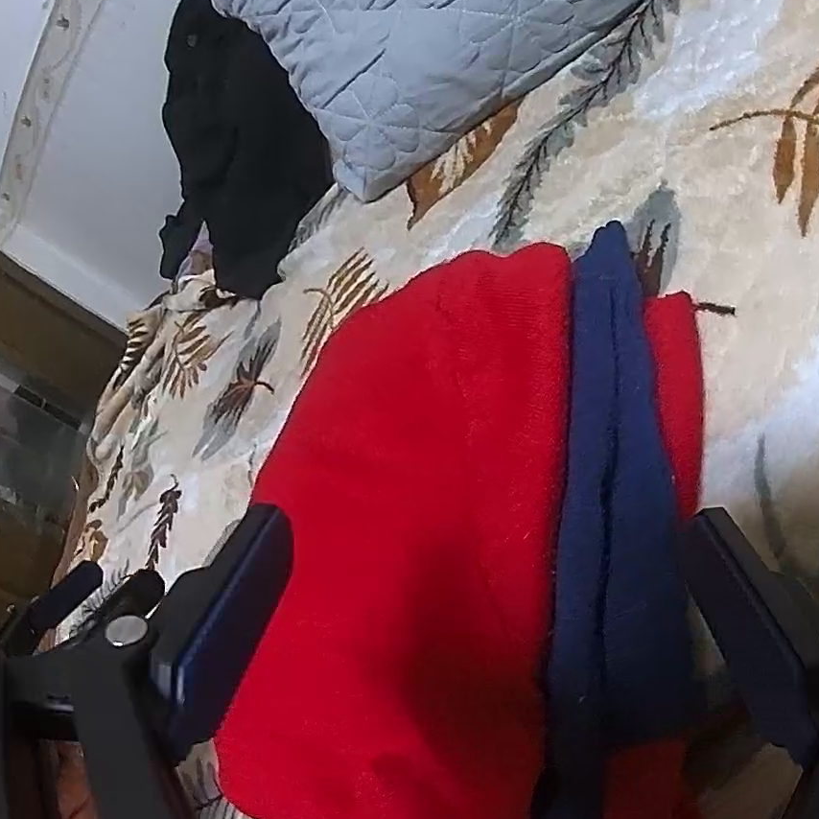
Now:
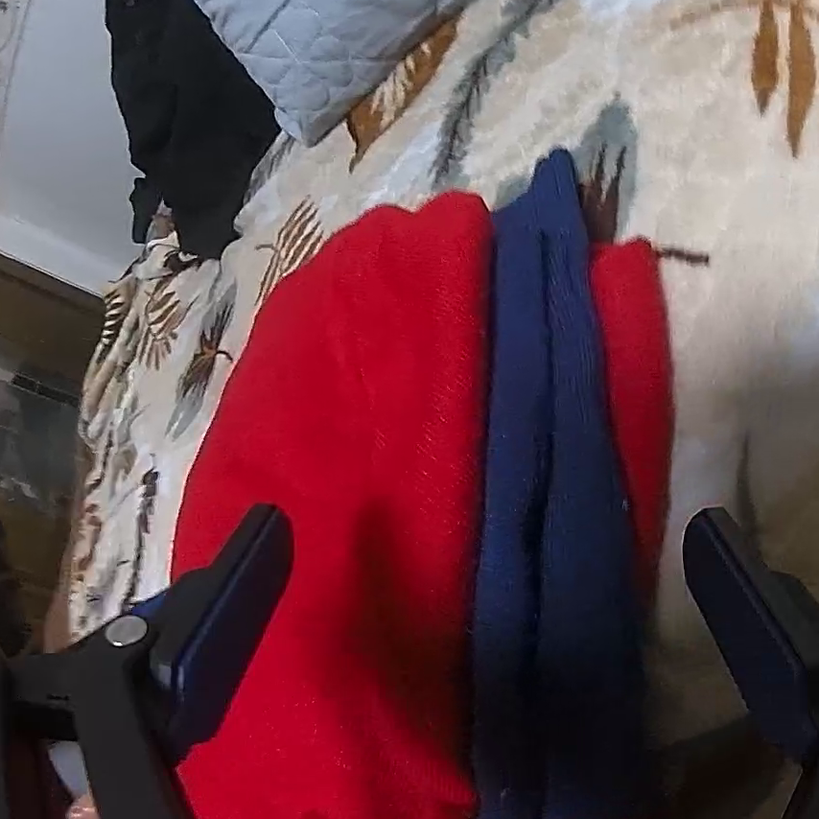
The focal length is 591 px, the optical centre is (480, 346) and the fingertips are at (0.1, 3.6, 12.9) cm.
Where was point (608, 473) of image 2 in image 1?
[661, 455]
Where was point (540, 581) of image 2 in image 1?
[611, 530]
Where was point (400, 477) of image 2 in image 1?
[494, 459]
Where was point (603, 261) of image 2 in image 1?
[653, 310]
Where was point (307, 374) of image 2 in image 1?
[396, 382]
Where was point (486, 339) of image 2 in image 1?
[568, 358]
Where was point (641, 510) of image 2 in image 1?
[682, 488]
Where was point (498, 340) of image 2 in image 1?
[576, 359]
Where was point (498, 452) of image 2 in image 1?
[580, 435]
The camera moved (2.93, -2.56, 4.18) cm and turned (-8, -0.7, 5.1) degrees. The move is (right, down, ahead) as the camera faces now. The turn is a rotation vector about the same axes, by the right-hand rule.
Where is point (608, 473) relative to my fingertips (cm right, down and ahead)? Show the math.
Same point in image 1: (661, 455)
Lens distortion: small
With the camera's turn undone = (661, 455) rotated by (8, 0.7, -5.1) degrees = (672, 355)
Disparity in y = 355 - 473 = -118 px
Pixels from centre = 355 - 346 = 9 px
Depth = (focal length * move down - pixels from centre * move ahead) / disparity = (591 * (-2.56) - 9 * 4.18) / (-118) = (-1512.96 - 37.62) / (-118) = -1550.58 / (-118) = 13.1 cm
Right of the camera = (x - centre x) * depth / focal length = (608 - 480) * 13.1 / 591 = 2.8 cm
Down from the camera = (y - centre y) * depth / focal length = (473 - 346) * 13.1 / 591 = 2.8 cm
From the fingertips = (right, down, depth) - fingertips = (2.8, 2.8, 13.1) - (0.1, 3.6, 12.9) = (2.7, -0.8, 0.2) cm
If I closed now, would that point be between the fingertips? maybe
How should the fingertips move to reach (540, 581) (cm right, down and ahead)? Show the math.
Same point in image 1: (611, 530)
Lens distortion: small
With the camera's turn undone = (611, 530) rotated by (8, 0.7, -5.1) degrees = (626, 431)
Disparity in y = 431 - 581 = -150 px
Pixels from centre = 431 - 346 = 85 px
Depth = (focal length * move down - pixels from centre * move ahead) / disparity = (591 * (-2.56) - 85 * 4.18) / (-150) = (-1512.96 - 355.3) / (-150) = -1868.26 / (-150) = 12.5 cm
Right of the camera: about 1.3 cm
Down from the camera: about 5.2 cm
From the fingertips = (right, down, depth) - fingertips = (1.3, 5.2, 12.5) - (0.1, 3.6, 12.9) = (1.2, 1.6, -0.4) cm
If I closed now, would that point be between the fingertips? maybe
